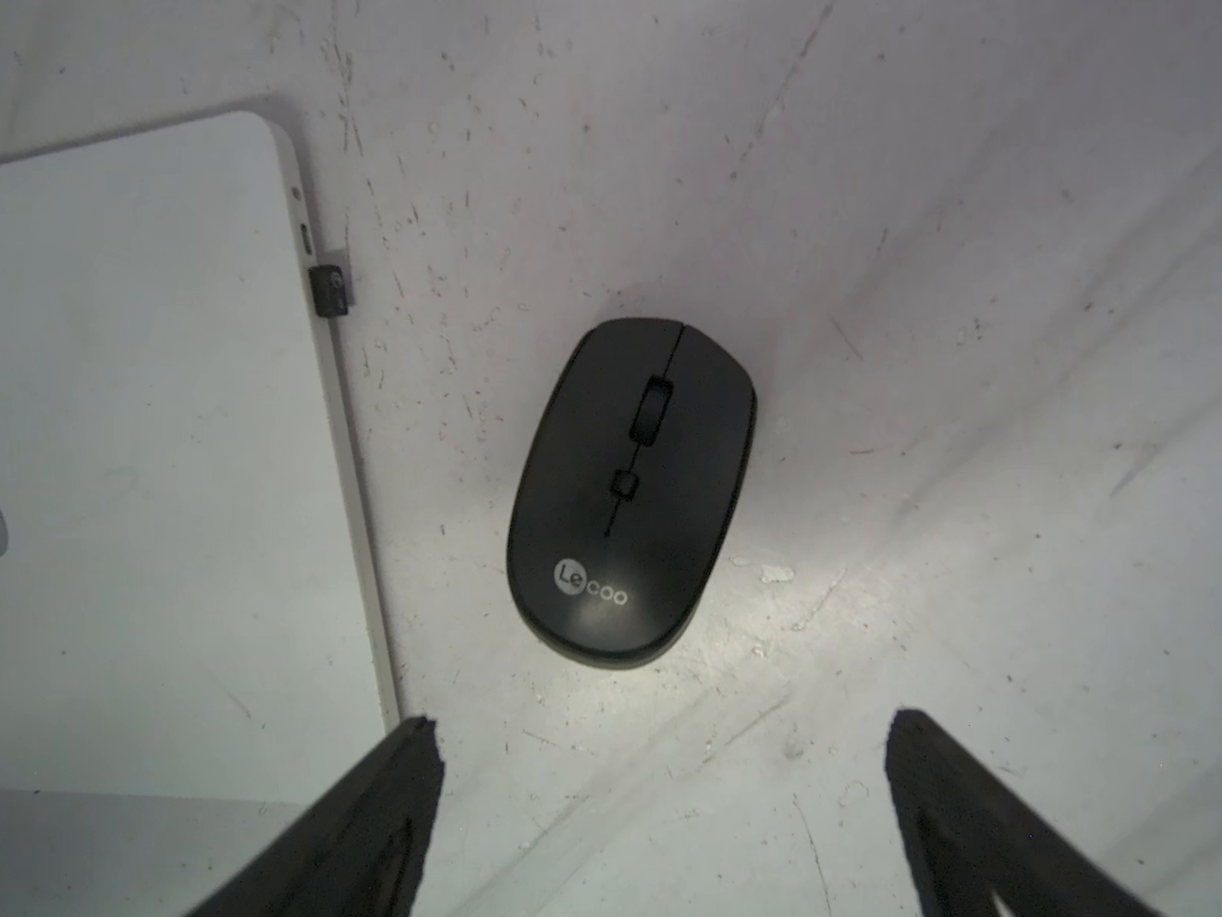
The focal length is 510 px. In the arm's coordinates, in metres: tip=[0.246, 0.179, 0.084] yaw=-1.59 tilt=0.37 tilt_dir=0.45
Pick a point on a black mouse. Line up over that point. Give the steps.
Black mouse: at (639, 453)
Where the gripper would land: (689, 626)
Offset right in the image ≈ -0.014 m
Offset up in the image ≈ 0.043 m
Image right, in the arm's axes = (cos(yaw), sin(yaw)) = (cos(-1.59), sin(-1.59)) = (-0.019, -1.000)
Image up, in the arm's axes = (-sin(yaw), cos(yaw)) = (1.000, -0.019)
Move = offset right × image right + offset up × image up = -0.014 × (-0.019, -1.000) + 0.043 × (1.000, -0.019) = (0.043, 0.013) m
New position = tip + move = (0.246, 0.179) + (0.043, 0.013) = (0.289, 0.192) m
Distance to move = √(0.043² + 0.013²) = 0.045 m
Lined up before the move (within 0.02 m)? 0.045 ≥ 0.02, so no
